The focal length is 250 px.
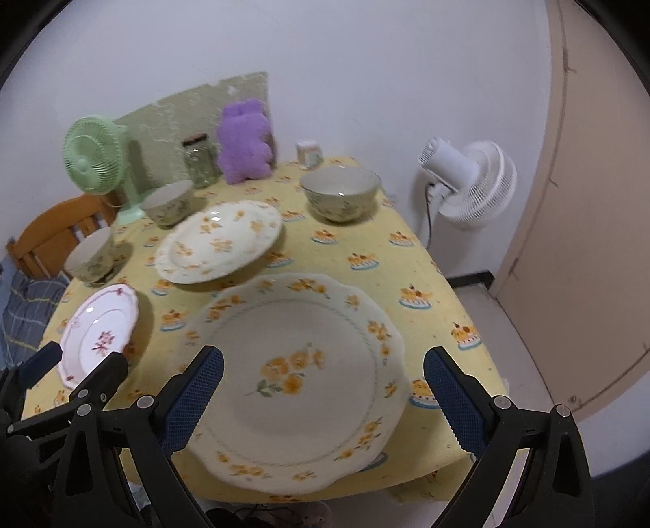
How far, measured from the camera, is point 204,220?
400 millimetres

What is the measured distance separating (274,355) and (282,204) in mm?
316

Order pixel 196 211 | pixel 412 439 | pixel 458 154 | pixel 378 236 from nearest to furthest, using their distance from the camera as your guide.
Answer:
pixel 412 439 → pixel 378 236 → pixel 196 211 → pixel 458 154

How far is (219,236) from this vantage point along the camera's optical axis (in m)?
0.39

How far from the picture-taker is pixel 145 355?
0.23 m

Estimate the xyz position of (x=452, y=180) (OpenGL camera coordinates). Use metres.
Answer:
(0.344, 0.261, -0.564)

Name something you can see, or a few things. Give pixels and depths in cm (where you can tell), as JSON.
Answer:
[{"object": "beige door", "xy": [601, 204]}, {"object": "big scalloped plate", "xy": [297, 377], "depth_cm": 21.5}]

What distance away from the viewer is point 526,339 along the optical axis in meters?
0.91

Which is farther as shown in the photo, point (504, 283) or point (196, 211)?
point (504, 283)

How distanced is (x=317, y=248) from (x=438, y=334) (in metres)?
0.20

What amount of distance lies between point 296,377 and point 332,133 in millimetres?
645

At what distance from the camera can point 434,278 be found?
0.30 meters

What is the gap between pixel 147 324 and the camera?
27.0 cm

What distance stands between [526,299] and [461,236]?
47.1 centimetres

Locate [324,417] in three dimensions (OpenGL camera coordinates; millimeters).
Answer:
(1, -115, -184)

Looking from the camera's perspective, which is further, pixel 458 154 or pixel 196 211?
pixel 458 154

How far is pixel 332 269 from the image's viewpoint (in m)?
0.32

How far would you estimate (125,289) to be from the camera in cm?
27.4
